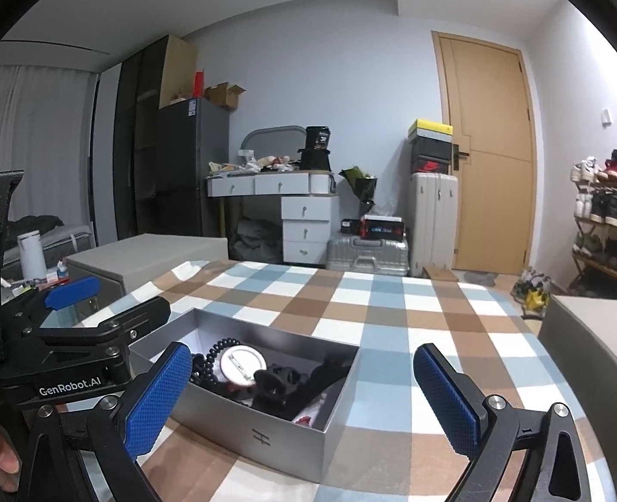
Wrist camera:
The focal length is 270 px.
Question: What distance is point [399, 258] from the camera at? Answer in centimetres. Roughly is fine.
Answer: Point [399, 258] sits about 142 cm away.

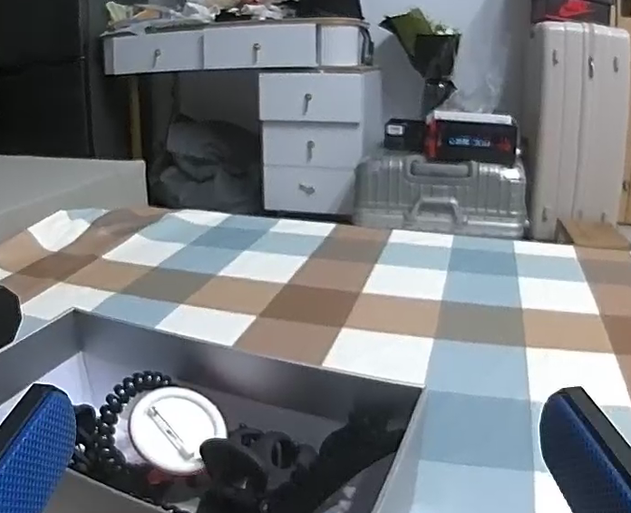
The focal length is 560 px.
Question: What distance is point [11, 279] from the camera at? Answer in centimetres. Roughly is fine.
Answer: Point [11, 279] sits about 46 cm away.

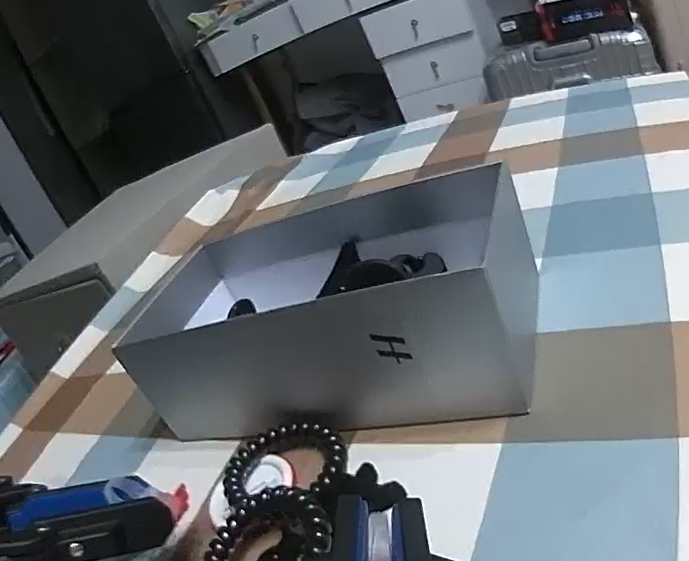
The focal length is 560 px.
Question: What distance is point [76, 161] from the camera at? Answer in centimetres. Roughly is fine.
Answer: Point [76, 161] sits about 251 cm away.

